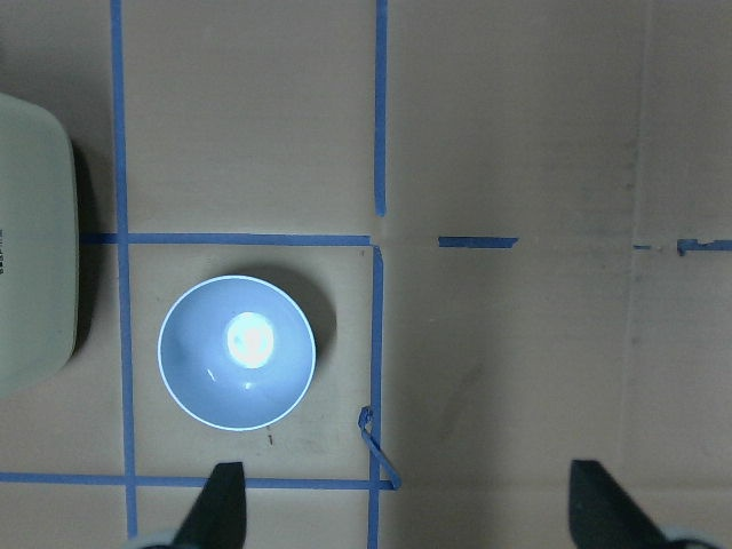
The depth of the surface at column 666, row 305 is 0.49 meters.
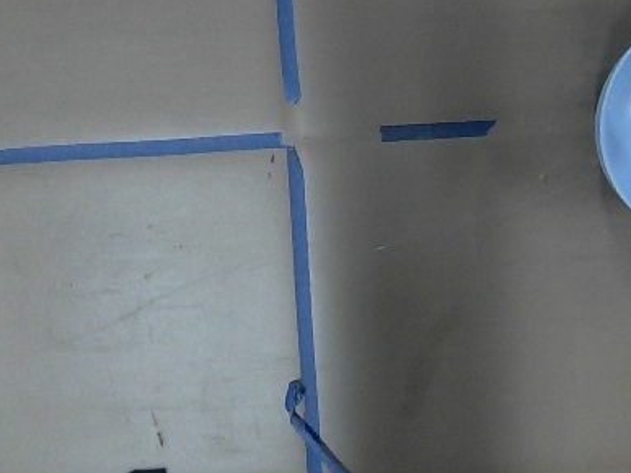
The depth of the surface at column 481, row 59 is 0.46 meters.
